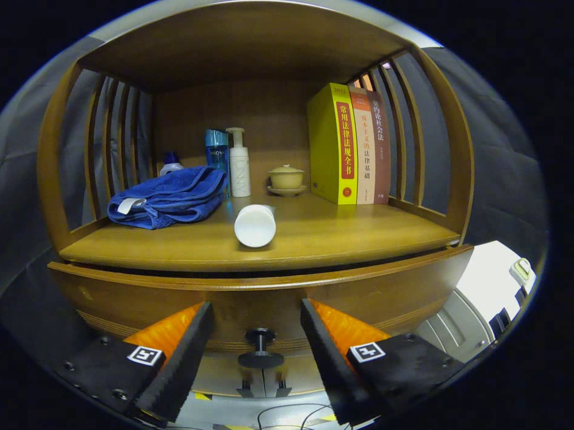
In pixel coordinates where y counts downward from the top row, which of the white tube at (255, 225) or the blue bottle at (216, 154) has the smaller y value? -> the blue bottle
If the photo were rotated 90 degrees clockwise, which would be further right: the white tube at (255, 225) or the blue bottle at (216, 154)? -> the blue bottle
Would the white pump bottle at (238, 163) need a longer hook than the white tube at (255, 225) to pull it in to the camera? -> yes
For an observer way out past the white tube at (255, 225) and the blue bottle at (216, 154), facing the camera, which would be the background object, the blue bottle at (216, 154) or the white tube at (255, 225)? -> the white tube
